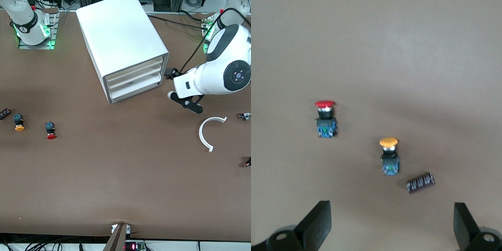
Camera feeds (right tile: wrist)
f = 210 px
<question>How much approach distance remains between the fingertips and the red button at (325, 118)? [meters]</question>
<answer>approx. 0.299 meters</answer>
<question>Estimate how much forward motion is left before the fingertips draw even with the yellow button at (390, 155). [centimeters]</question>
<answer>approx. 29.7 centimeters</answer>
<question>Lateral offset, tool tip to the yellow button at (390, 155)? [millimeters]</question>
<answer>26 millimeters to the left</answer>
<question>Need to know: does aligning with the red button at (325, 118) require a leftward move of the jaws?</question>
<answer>yes</answer>
